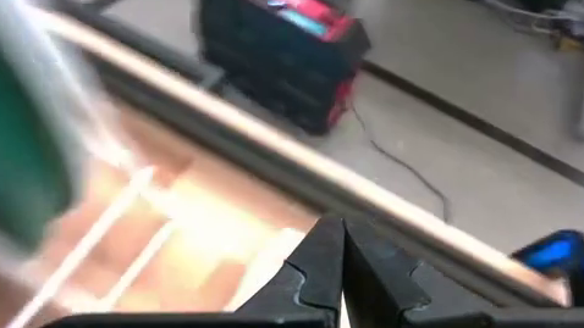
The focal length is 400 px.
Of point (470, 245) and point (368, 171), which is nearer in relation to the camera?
point (470, 245)

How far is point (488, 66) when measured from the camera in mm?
1705

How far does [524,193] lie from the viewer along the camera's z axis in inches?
53.74

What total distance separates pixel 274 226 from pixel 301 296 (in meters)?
0.194

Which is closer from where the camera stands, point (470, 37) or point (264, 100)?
point (264, 100)

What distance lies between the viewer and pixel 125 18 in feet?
5.069

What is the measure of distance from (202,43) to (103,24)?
0.599 meters

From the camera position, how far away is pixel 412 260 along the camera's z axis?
76mm

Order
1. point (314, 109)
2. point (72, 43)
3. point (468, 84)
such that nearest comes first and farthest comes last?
point (72, 43), point (314, 109), point (468, 84)

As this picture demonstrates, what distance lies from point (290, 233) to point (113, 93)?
0.164 meters

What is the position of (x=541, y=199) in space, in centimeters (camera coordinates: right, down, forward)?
(88.8, 12.6, 136.2)

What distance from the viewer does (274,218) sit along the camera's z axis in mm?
258

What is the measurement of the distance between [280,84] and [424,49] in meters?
0.806

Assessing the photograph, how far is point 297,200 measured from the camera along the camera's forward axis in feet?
0.868

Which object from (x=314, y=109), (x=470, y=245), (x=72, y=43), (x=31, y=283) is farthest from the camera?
(x=314, y=109)

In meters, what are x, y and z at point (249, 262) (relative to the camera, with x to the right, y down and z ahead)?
(-0.025, 0.059, 0.240)

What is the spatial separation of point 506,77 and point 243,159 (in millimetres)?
1756

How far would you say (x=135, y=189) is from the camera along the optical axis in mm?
257

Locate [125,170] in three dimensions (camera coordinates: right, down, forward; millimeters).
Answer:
(-108, 4, 264)

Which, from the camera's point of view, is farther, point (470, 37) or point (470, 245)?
point (470, 37)

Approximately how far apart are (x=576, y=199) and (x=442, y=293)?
166.5 centimetres

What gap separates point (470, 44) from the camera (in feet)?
5.812

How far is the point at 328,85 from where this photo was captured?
1.148 m
